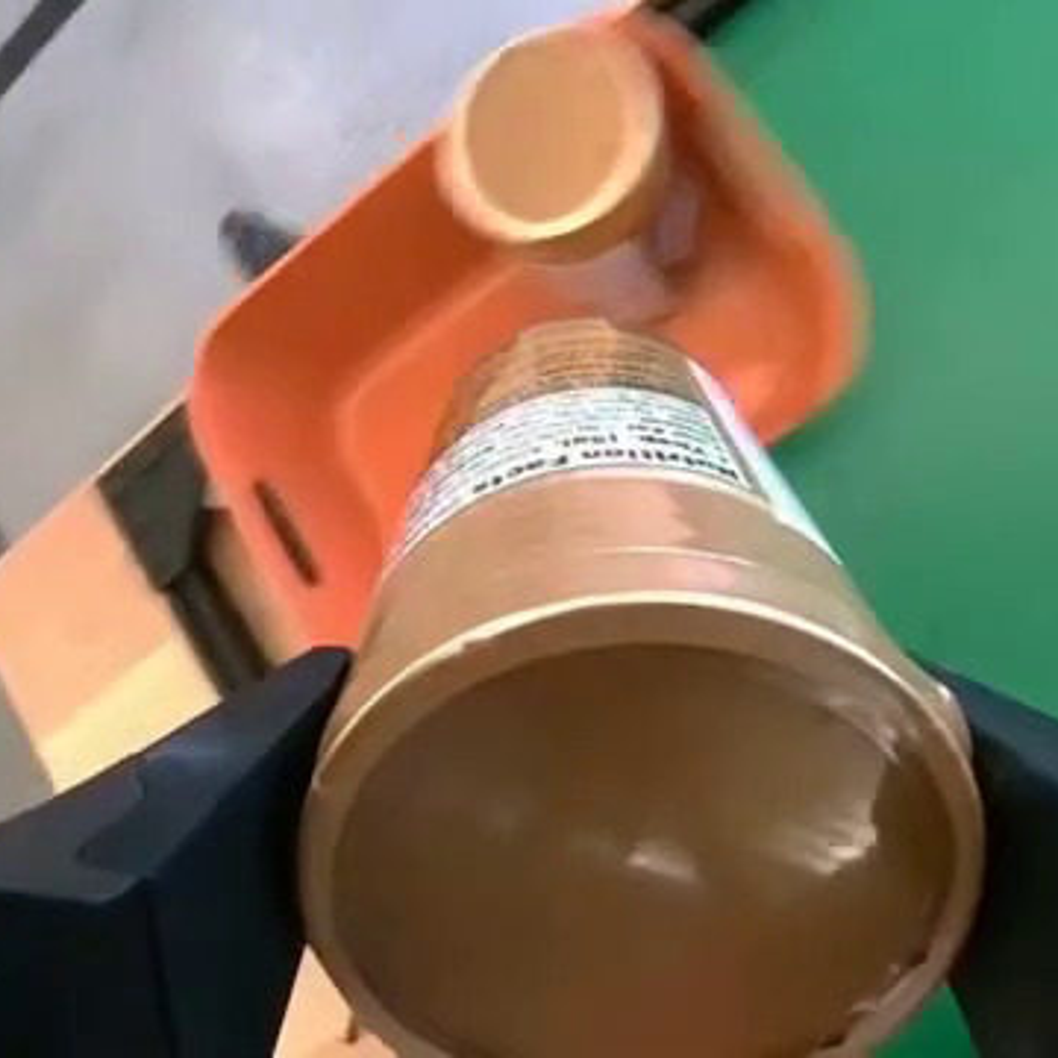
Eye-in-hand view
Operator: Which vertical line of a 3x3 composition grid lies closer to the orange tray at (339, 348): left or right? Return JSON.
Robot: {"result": "left"}
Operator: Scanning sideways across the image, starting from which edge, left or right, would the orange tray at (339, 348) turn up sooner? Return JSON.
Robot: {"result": "left"}
